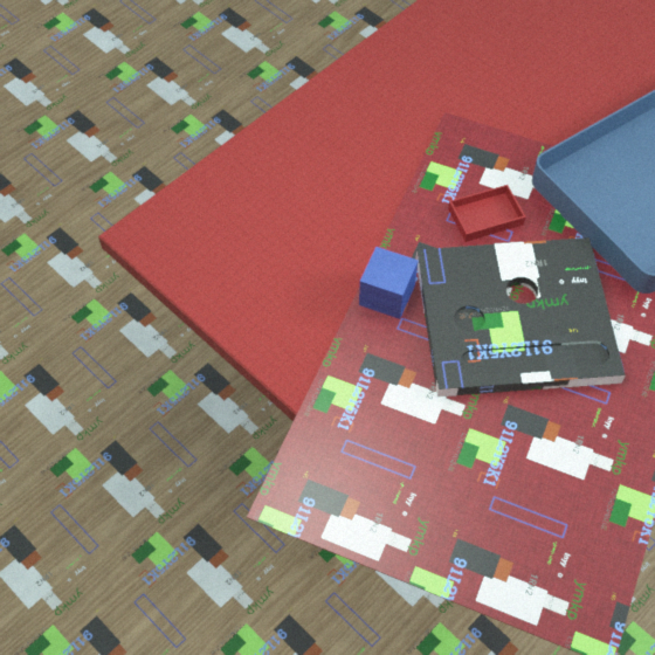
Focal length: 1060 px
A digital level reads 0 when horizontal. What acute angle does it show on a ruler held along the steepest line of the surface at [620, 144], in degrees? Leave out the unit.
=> 0
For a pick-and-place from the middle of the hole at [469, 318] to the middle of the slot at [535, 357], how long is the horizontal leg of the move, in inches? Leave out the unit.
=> 3
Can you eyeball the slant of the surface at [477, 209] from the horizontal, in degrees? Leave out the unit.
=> 0
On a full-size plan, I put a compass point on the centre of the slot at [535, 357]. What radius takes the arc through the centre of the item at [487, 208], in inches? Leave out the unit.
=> 8
